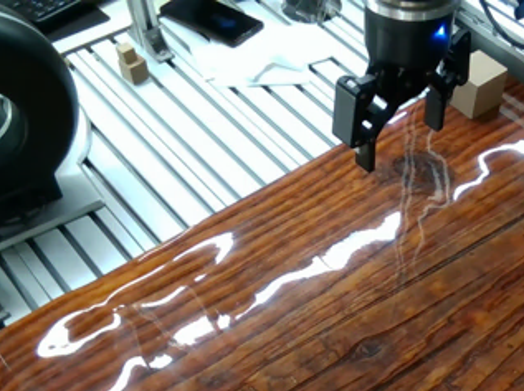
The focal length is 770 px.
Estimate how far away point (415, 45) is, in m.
0.618
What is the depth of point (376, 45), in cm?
63.2
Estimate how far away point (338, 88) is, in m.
0.650
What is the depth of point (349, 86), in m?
0.639
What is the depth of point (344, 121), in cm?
68.0
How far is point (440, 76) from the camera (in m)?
0.693
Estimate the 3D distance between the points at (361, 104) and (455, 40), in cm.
11.9
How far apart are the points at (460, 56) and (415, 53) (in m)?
0.093
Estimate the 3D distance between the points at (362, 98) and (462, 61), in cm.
12.2
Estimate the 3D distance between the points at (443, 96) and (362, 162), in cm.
10.1
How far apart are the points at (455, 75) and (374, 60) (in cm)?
11.7
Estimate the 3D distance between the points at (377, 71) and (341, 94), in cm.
3.6
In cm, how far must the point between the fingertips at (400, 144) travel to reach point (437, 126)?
4.3
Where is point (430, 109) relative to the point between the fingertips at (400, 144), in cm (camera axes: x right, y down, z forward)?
2.9, -3.5, 0.6
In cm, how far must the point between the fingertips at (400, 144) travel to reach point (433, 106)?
4.9
